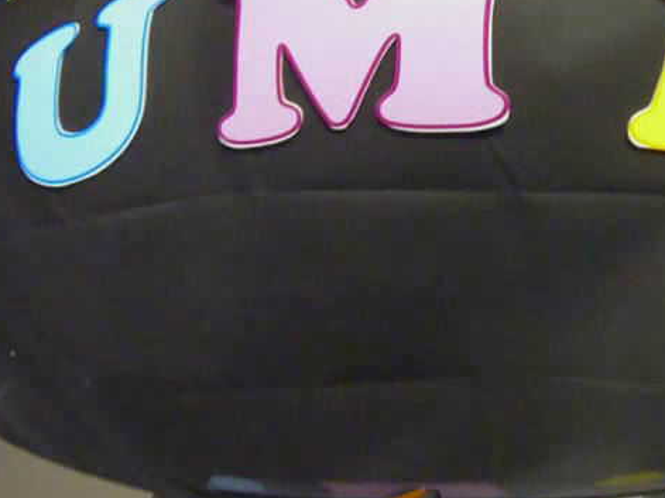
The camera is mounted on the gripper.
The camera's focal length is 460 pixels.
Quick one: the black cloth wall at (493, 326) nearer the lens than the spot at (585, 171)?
no

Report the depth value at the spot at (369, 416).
~74.9 centimeters

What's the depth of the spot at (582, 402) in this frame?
~66.7 centimeters

